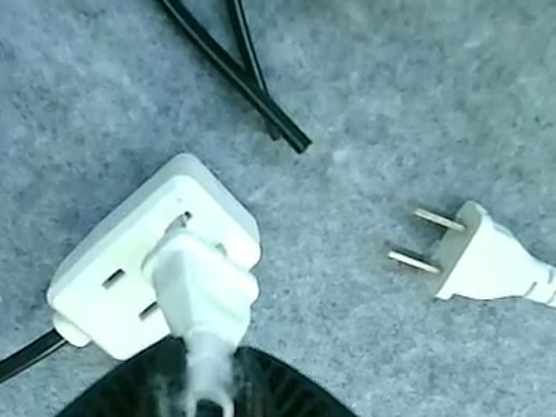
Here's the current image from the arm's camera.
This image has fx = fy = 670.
Input: Please compare the white two-prong plug @ (203, 292) and the white outlet block @ (134, 274) and say which is nearer to the camera.
Output: The white two-prong plug
Input: What depth would a depth sensor at the camera report for the loose plug @ (486, 258)?
Output: 161 millimeters
Input: Which is farther out, the point at (312, 393) or the point at (9, 154)?
Output: The point at (9, 154)
Input: Does the point at (289, 319) appear closer to the camera than the point at (316, 90) in this picture? Reply YES or NO.
Output: NO
Input: The point at (553, 112) is less than 90 millimeters from camera, true? Reply YES or NO.
Output: NO
Input: Work out how far the loose plug @ (486, 258) is from the point at (553, 112).
Output: 37 millimeters
Input: Check: the point at (430, 274) nearer than 80 millimeters to camera? Reply YES or NO.
Output: NO
Input: Would you say the point at (459, 157) lies more than 100 millimeters from where the camera is? Reply YES or NO.
Output: YES
